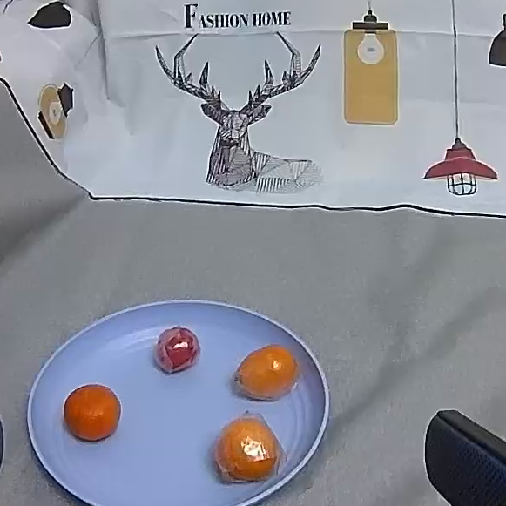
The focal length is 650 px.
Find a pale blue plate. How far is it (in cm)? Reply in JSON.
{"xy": [156, 472], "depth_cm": 40.5}
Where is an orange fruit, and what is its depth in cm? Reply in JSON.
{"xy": [92, 408], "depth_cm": 41.9}
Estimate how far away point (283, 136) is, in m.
0.736
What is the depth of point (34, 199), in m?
0.618
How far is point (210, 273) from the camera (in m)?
0.589
